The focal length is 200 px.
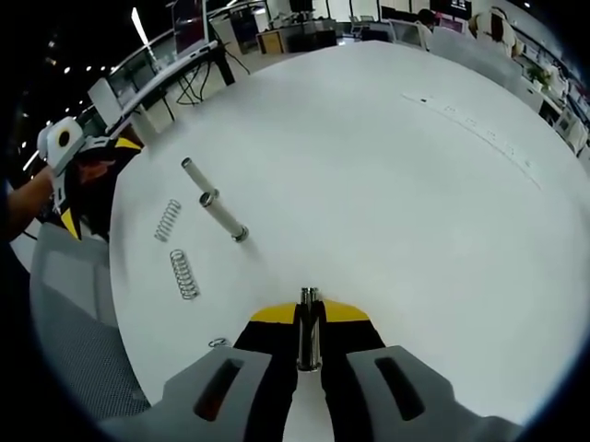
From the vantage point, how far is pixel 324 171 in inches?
7.64

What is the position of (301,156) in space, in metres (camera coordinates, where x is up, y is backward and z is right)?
(0.070, -0.213, -0.001)

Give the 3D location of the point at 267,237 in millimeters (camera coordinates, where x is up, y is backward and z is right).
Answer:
(-17, -168, -30)

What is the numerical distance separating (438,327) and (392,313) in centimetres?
4.1

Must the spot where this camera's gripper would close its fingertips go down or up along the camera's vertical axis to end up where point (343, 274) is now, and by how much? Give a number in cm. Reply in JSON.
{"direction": "up", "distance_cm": 2.0}

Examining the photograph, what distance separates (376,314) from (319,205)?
10.3 centimetres

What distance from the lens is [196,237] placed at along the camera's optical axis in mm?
185

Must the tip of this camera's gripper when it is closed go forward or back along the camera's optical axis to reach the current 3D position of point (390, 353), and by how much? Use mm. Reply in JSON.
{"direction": "back", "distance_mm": 74}

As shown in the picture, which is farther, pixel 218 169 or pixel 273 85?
pixel 273 85

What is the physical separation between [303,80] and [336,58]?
0.729 ft

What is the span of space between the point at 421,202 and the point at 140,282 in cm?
32.1

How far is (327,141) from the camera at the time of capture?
219 millimetres

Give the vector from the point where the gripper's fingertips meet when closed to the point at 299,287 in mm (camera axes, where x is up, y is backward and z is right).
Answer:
(10, -14, -7)

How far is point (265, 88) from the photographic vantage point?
1.197 feet

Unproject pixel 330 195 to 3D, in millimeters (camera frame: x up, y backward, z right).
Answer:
(21, -178, 26)

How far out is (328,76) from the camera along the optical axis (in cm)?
34.4

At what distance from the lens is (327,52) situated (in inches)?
19.82

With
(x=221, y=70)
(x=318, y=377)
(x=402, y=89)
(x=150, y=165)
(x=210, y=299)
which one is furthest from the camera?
(x=221, y=70)

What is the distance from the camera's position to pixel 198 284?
156 millimetres

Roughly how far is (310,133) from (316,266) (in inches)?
6.63

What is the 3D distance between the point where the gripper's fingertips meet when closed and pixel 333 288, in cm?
2.3

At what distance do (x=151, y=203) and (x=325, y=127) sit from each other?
0.925 feet

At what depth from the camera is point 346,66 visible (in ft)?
1.233

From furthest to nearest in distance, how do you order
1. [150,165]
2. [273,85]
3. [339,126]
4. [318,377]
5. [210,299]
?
[273,85] > [150,165] > [339,126] > [210,299] > [318,377]

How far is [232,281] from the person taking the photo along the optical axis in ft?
0.500

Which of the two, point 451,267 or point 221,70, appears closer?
point 451,267

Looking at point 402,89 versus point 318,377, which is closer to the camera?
point 318,377
